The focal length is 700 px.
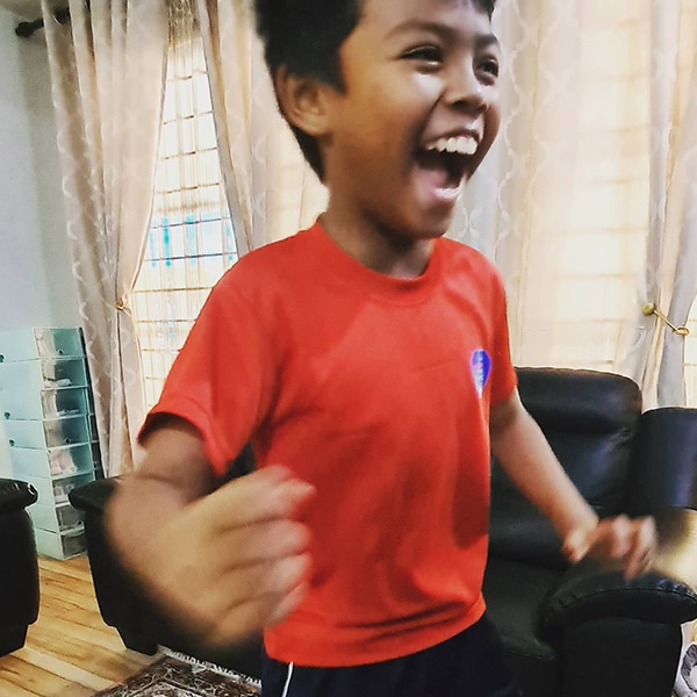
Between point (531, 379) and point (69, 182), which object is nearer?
point (531, 379)

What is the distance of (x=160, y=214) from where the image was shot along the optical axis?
8.46ft

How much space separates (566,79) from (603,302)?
1.88ft

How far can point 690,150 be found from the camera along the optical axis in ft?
5.27

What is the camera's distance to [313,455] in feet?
1.33

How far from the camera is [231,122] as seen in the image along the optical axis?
2182 mm

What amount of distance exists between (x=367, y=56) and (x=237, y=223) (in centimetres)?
192

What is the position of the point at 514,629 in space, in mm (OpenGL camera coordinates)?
(310, -525, -1302)

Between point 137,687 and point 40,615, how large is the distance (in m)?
0.68

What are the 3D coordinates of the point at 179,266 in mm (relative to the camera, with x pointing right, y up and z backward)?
(-621, 301, -2555)

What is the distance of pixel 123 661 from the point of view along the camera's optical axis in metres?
1.89

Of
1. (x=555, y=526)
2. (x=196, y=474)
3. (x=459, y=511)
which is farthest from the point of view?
(x=555, y=526)

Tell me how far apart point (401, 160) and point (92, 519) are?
169 cm

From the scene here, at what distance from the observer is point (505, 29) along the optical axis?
174 cm

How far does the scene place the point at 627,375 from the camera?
5.74 ft

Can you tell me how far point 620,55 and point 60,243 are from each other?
91.3 inches

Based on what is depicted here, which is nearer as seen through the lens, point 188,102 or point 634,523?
point 634,523

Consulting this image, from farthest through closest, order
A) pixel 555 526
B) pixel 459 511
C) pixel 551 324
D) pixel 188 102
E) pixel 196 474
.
pixel 188 102 → pixel 551 324 → pixel 555 526 → pixel 459 511 → pixel 196 474

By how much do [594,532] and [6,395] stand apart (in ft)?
8.85

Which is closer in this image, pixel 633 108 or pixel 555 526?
pixel 555 526

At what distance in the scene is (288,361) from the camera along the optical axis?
0.40 metres

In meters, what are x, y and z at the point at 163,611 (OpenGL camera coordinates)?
(-0.09, -0.13, -0.34)

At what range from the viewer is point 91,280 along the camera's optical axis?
269 centimetres
